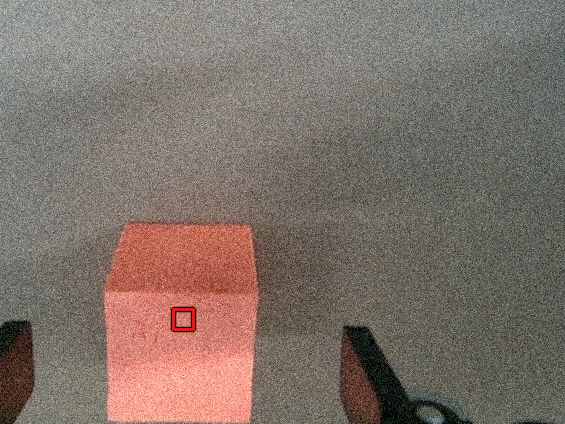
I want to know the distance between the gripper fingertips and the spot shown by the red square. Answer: Approx. 3 centimetres
